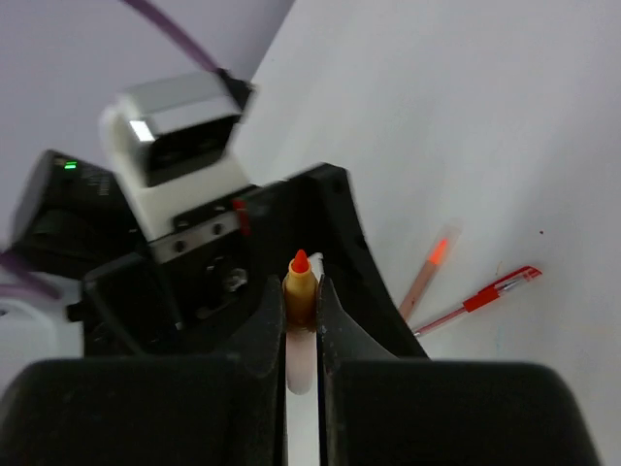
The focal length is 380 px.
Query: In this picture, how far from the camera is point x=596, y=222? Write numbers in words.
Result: thirty centimetres
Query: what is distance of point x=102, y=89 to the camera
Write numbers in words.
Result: fifty-nine centimetres
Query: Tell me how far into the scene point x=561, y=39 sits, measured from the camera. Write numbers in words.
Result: thirty-six centimetres
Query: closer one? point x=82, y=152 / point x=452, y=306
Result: point x=452, y=306
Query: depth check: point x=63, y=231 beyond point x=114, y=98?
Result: no
